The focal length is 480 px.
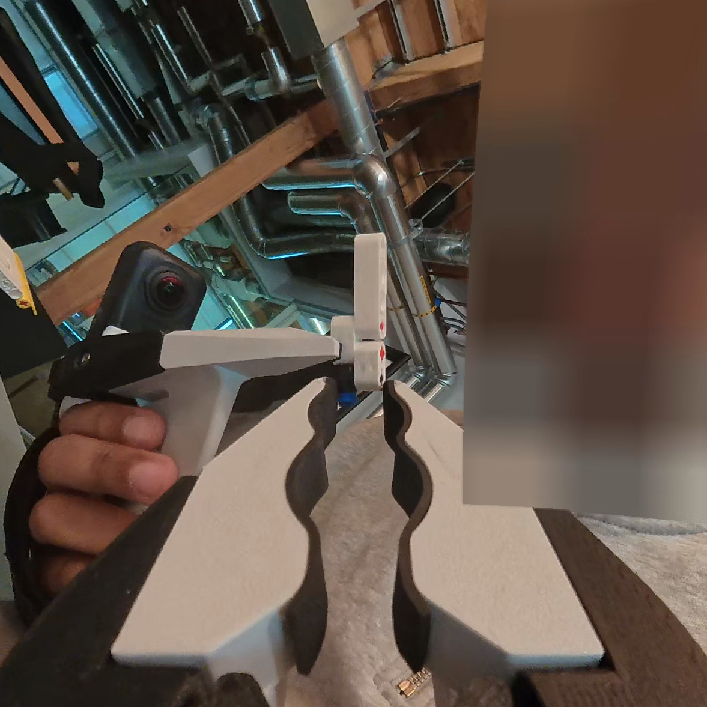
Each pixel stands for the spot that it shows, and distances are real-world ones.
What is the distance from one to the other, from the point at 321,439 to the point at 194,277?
0.199 meters

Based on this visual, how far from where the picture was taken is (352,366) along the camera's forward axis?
0.494 feet

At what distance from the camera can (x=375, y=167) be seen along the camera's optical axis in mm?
2781

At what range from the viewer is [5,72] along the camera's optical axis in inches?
56.16

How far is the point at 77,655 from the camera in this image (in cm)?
5.9

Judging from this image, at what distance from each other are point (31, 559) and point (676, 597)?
0.263 m

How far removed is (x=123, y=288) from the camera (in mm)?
257

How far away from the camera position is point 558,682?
0.178 feet

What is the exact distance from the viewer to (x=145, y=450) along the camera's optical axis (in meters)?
0.169

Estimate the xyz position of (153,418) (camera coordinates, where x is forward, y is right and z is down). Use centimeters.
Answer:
(17.7, -7.3, 2.6)

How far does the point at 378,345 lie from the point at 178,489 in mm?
76

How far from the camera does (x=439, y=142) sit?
3607 mm

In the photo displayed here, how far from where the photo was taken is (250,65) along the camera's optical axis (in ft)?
13.122

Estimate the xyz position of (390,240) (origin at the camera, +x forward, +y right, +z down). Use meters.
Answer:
(3.010, 0.223, -0.624)

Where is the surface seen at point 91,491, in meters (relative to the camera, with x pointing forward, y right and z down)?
(0.174, -0.095, 0.052)

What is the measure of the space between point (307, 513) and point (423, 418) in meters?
0.036
